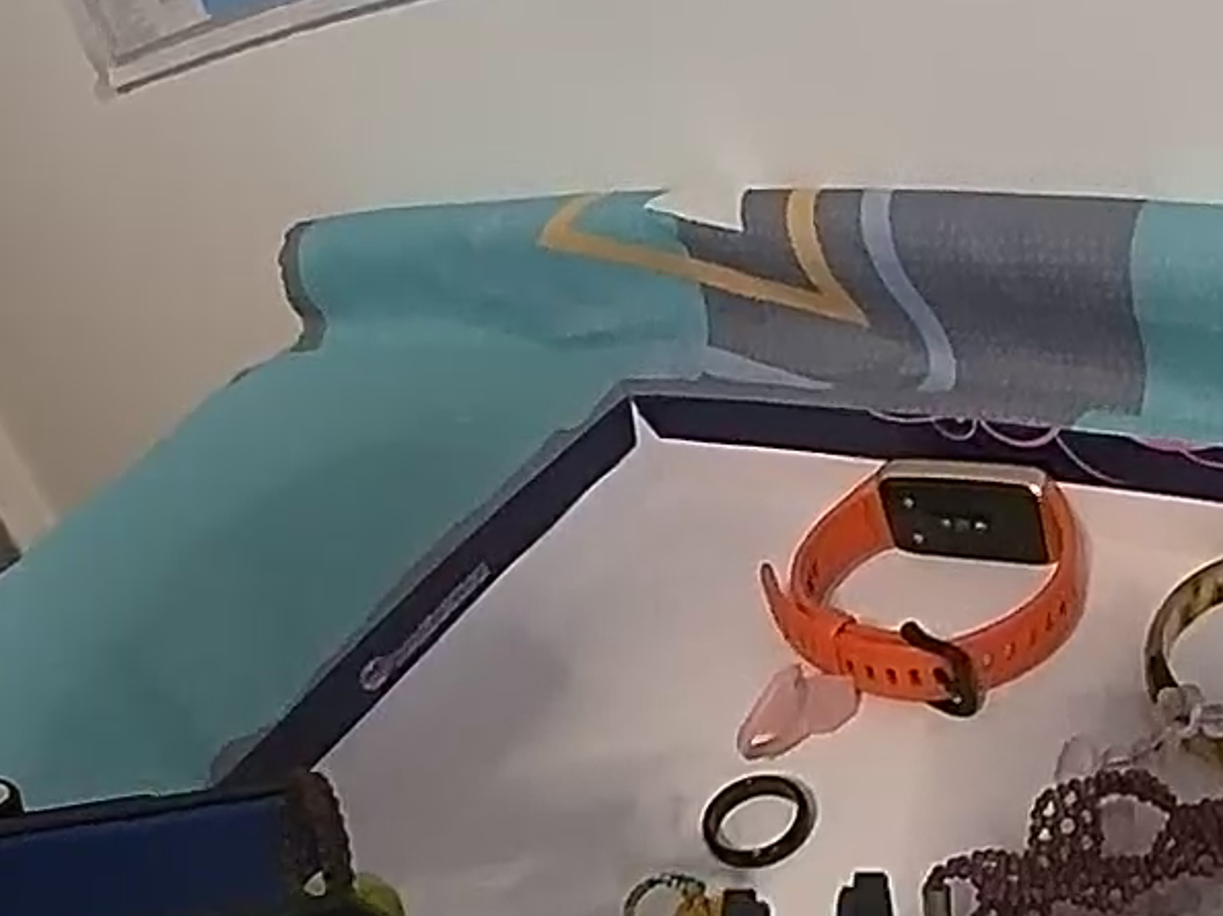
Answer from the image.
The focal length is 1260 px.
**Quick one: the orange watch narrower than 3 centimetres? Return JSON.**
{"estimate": false}

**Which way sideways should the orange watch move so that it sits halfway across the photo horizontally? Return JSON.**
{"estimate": "left"}

